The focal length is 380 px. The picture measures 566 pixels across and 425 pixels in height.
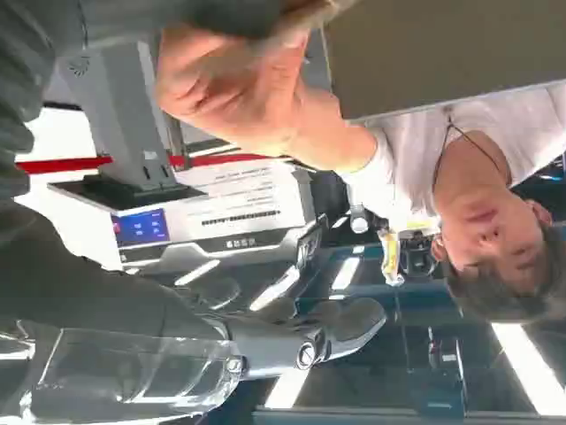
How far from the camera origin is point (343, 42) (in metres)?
0.242

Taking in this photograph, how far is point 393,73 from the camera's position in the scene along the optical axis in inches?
9.03

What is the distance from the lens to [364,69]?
236 mm

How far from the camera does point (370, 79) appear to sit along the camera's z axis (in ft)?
0.766

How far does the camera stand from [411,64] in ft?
0.742

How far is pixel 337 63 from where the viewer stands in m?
0.242
